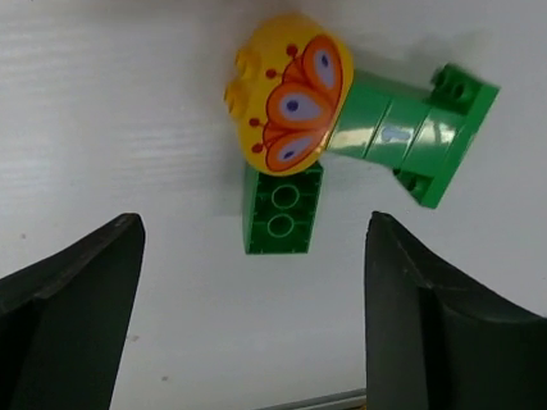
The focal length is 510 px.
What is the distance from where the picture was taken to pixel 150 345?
0.960 ft

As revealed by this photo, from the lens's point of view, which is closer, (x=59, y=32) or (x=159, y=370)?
(x=59, y=32)

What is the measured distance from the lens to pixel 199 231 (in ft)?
0.85

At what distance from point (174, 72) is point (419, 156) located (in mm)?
114

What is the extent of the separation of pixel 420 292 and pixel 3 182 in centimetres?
20.1

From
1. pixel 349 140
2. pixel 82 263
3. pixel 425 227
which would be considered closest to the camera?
pixel 82 263

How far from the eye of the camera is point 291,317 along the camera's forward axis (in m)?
0.30

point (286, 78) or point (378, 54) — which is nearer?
point (286, 78)

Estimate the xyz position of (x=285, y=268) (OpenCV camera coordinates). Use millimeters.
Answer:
(6, 35, 284)

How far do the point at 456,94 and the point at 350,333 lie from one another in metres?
0.17

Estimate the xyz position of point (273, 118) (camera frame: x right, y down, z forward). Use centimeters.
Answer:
(0.0, -3.5, 20.1)

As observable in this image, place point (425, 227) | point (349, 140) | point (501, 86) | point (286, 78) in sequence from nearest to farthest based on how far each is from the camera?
1. point (286, 78)
2. point (349, 140)
3. point (501, 86)
4. point (425, 227)

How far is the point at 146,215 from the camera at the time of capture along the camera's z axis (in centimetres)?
24.8

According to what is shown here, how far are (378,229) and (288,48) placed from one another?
8.6 centimetres

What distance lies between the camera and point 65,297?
94 millimetres

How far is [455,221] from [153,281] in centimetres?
17.3

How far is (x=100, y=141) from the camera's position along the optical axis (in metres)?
0.22

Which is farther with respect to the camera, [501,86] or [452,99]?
[501,86]

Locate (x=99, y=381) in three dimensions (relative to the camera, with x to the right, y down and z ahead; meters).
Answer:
(-0.040, 0.040, 0.115)

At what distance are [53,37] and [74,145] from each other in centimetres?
4.8

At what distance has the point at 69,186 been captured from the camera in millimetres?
231

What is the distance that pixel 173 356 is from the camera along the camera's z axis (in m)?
0.30

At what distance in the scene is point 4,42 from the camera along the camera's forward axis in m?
0.19
